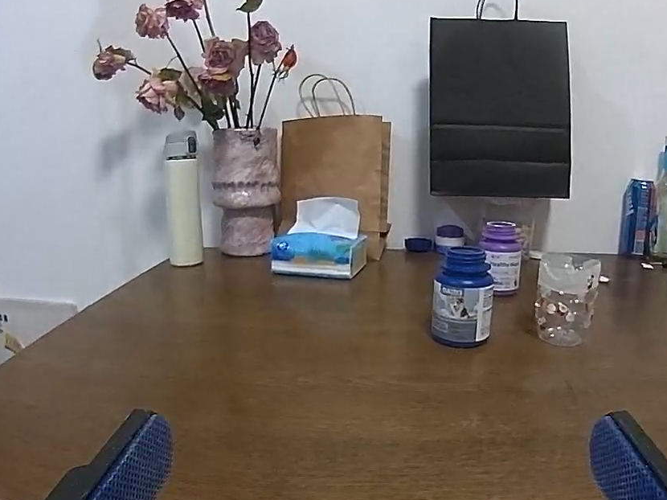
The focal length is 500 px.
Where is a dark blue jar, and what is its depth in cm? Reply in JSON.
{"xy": [461, 309], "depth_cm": 49.4}
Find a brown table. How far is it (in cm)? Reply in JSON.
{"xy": [351, 418], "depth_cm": 37.3}
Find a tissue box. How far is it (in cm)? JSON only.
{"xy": [321, 249], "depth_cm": 74.8}
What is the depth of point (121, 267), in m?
1.019
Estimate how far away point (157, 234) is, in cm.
99.8
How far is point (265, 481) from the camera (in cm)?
29.1
